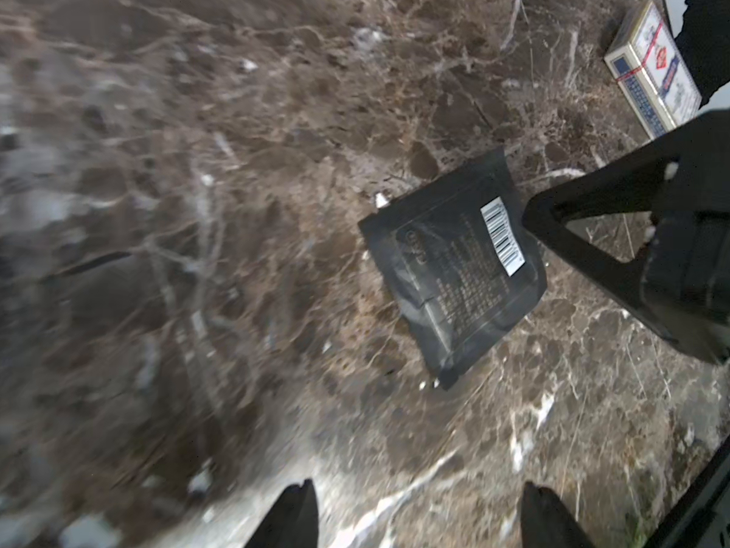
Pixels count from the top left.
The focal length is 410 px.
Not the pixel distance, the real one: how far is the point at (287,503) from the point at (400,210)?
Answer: 4.9 in.
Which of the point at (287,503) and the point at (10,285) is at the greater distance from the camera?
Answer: The point at (10,285).
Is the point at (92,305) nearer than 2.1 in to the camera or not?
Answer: No.
